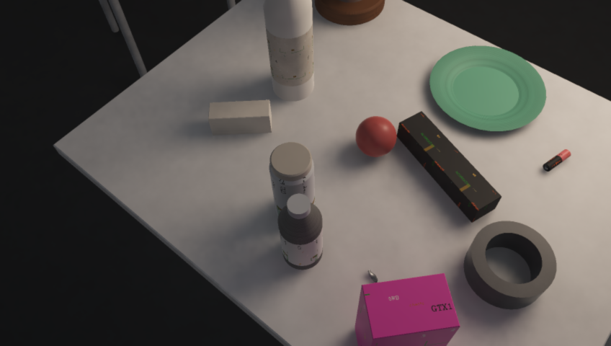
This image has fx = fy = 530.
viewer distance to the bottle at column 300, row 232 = 69 centimeters.
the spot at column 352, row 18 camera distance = 103 centimeters.
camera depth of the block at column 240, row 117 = 88 centimeters.
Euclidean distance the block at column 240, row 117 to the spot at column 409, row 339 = 46 centimeters.
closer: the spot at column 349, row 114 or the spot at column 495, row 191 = The spot at column 495, row 191.
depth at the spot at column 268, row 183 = 86 centimeters.
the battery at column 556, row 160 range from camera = 85 centimeters.
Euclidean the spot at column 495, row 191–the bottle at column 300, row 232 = 31 centimeters.
